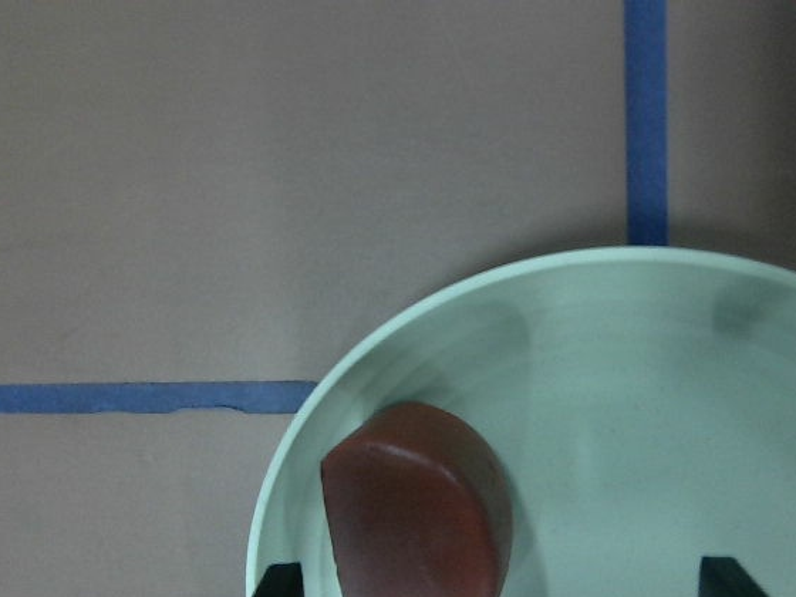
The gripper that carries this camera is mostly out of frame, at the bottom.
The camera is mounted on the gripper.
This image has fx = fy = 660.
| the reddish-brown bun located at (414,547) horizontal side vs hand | Left |
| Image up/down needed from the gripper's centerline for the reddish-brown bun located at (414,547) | Up |
